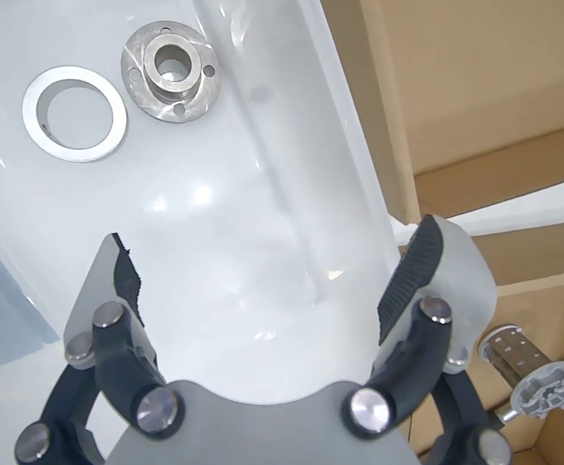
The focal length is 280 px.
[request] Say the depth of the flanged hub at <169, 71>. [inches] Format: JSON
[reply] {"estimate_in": 6.7}
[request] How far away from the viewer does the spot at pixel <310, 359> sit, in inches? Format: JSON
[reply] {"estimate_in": 10.9}
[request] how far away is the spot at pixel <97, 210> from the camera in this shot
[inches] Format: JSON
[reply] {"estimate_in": 8.4}
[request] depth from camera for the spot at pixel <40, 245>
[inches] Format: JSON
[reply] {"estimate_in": 8.9}
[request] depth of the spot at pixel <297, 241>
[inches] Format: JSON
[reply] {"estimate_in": 9.0}
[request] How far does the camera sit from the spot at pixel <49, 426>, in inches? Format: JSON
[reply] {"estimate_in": 2.7}
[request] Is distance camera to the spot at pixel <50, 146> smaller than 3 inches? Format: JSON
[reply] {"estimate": false}
